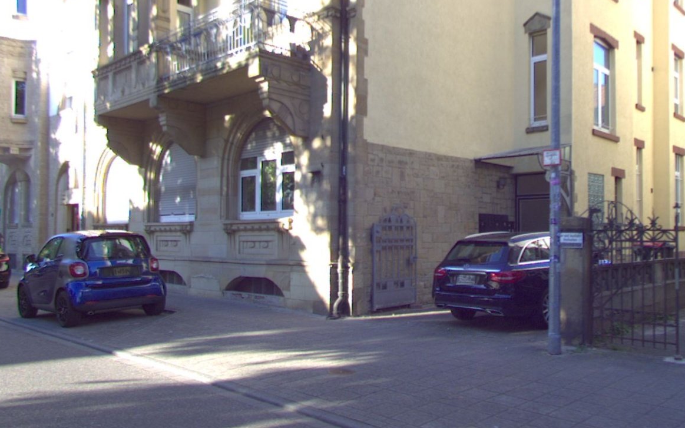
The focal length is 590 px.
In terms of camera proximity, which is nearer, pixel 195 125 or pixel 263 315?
pixel 263 315

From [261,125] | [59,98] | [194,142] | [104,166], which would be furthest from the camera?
[59,98]

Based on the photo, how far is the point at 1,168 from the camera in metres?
24.7

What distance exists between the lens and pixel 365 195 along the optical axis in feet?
34.3

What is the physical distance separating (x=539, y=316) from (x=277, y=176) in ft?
19.1

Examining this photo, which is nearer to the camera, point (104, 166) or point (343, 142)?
point (343, 142)

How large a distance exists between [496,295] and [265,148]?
19.5 feet

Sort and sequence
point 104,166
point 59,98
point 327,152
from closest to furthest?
point 327,152 → point 104,166 → point 59,98

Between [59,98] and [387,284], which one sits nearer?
[387,284]

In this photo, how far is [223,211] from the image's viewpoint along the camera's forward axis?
12.8 m

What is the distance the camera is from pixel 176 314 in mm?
11047

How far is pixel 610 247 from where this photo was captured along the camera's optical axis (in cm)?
715

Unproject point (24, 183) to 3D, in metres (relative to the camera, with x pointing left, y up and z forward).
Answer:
(11.65, 1.09, 23.03)

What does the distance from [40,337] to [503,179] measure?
995cm

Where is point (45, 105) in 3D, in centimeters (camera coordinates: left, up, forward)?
(1030, 369, 2170)

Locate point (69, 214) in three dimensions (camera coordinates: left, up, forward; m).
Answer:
(9.25, -0.01, 21.14)

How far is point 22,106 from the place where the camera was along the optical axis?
24525 millimetres

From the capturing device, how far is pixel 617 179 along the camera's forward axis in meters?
14.9

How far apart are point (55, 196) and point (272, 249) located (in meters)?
12.9

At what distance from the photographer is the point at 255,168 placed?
45.7 ft

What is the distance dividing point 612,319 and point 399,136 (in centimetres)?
505

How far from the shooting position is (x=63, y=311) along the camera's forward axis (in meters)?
9.99

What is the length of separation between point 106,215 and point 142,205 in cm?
375
